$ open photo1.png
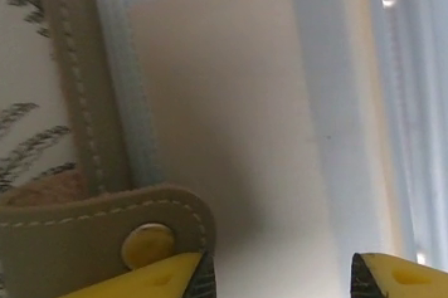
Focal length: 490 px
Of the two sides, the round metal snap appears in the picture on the left.
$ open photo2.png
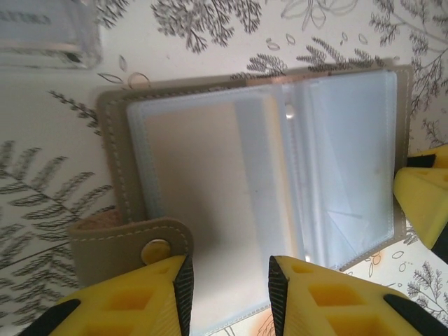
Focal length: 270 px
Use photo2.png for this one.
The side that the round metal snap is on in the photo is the left.
